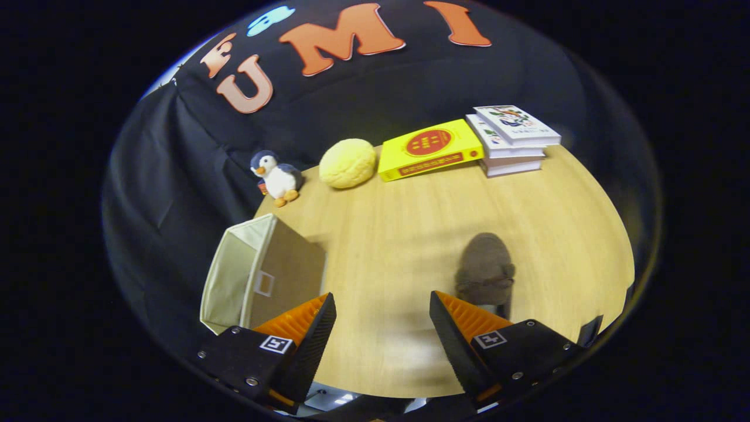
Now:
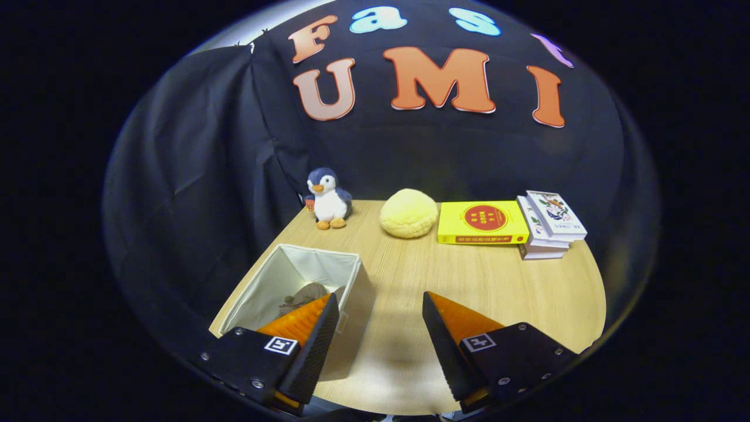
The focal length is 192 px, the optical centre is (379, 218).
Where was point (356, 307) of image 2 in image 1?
[289, 267]
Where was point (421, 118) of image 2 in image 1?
[336, 75]
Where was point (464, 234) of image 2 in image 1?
[406, 164]
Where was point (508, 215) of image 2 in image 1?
[454, 133]
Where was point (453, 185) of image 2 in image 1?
[394, 124]
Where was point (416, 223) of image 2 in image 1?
[350, 168]
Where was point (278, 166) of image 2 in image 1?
[235, 166]
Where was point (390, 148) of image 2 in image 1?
[319, 111]
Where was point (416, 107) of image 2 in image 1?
[327, 67]
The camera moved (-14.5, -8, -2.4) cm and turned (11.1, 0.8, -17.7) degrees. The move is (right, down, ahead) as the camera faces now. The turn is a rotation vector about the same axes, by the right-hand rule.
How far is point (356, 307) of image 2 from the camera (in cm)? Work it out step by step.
Same point in image 1: (289, 267)
Lens distortion: too large to triangulate
Estimated depth ≈ 28.9 cm
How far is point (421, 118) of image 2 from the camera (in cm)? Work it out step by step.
Same point in image 1: (336, 75)
Lens distortion: too large to triangulate
Estimated depth ≈ 56.7 cm
